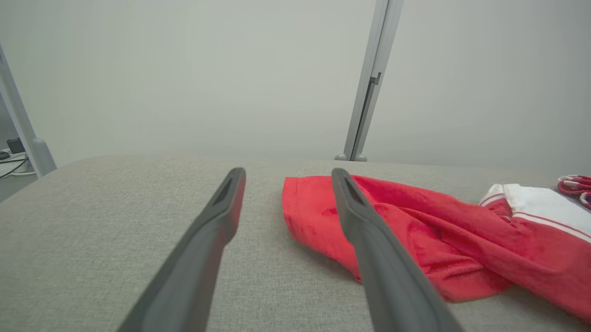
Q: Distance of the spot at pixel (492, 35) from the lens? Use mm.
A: approx. 591 mm
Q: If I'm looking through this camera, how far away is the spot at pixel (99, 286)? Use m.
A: approx. 0.19 m
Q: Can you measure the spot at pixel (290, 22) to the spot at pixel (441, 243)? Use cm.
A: approx. 56 cm
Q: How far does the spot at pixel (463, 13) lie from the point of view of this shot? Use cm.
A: approx. 56 cm
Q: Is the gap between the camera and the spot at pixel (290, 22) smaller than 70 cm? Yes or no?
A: yes
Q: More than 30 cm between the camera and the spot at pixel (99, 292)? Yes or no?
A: no
